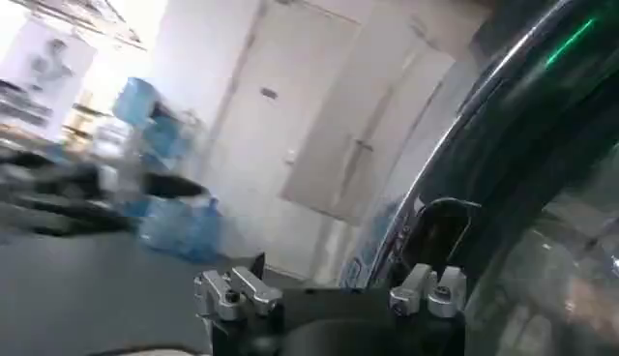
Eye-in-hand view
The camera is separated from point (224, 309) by 13.2 centimeters.
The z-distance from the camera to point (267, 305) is 13.4 centimeters.
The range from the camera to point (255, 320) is 13.2 centimeters.
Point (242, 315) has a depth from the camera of 13.4 centimeters.
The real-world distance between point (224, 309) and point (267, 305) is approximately 1.7 centimeters.
